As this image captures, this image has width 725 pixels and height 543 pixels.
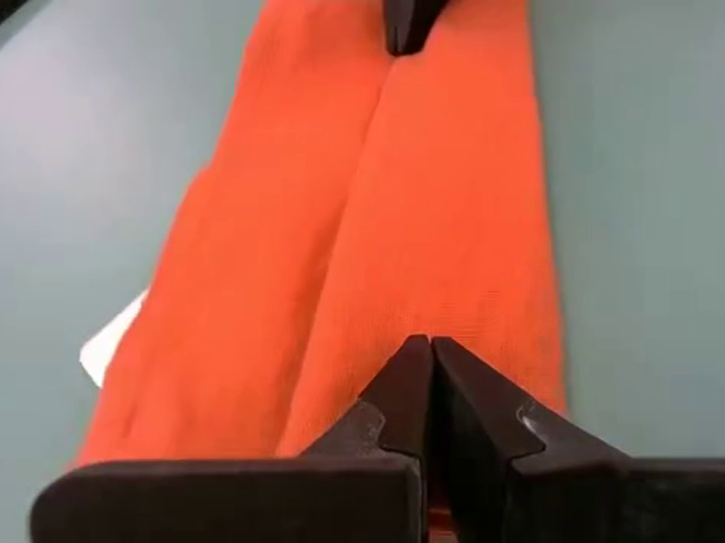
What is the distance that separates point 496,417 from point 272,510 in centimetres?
4.0

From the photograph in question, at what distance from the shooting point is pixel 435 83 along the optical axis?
205 mm

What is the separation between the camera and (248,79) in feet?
0.788

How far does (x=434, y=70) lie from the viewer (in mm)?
210

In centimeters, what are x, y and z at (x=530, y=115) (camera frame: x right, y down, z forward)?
(6.6, -6.1, 18.8)

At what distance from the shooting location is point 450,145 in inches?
7.24

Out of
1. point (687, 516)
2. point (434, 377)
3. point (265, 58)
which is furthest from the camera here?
point (265, 58)

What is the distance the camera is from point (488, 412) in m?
0.069

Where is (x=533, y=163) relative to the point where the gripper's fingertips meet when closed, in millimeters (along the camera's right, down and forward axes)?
(47, -59, 66)

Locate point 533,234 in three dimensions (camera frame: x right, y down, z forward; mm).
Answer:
(56, -12, 158)

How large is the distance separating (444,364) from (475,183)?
0.099m

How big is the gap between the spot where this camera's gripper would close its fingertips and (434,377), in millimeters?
22

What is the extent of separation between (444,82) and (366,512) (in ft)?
0.649

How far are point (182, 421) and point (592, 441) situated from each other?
12.3 cm

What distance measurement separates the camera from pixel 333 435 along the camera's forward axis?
0.210 feet

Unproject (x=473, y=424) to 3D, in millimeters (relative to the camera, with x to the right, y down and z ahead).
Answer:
(16, 22, 70)

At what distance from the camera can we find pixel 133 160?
25.2 centimetres

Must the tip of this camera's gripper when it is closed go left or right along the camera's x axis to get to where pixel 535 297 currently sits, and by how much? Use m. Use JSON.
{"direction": "right", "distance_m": 0.037}

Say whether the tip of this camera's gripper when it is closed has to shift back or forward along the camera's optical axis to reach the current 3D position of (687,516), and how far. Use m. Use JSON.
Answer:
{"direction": "back", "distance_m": 0.074}

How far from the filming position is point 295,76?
0.238 metres

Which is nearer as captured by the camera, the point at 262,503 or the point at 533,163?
the point at 262,503

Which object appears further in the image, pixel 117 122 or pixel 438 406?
pixel 117 122

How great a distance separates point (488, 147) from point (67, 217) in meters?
0.201

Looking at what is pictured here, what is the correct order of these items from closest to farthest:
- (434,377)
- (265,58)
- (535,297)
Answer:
(434,377) < (535,297) < (265,58)

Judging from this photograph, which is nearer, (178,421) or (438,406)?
(438,406)

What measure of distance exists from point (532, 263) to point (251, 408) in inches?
3.82

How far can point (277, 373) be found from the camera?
0.152 metres
